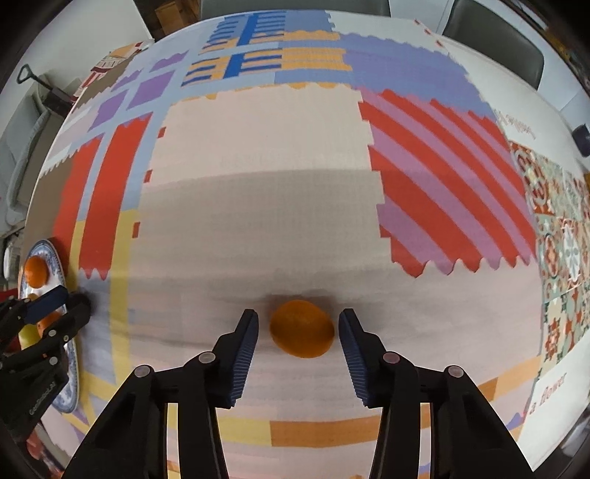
### Need depth of point (x=330, y=303) from the camera.
Approximately 13.7 cm

### How far from the camera would you say point (x=151, y=290) is?
Approximately 14.1 cm

### Find the depth of point (x=342, y=156).
Approximately 15.5 cm

### Camera-to-point (x=232, y=422) range?
Approximately 12.3 cm

### For this image, determine the depth of point (x=225, y=232).
Approximately 14.7 cm

### Range to point (x=295, y=306)?
Approximately 12.0 cm

### Say the depth of point (x=202, y=275).
Approximately 14.2 cm

### Find the distance between point (x=225, y=232) and point (x=232, y=422).
Approximately 13.5 cm

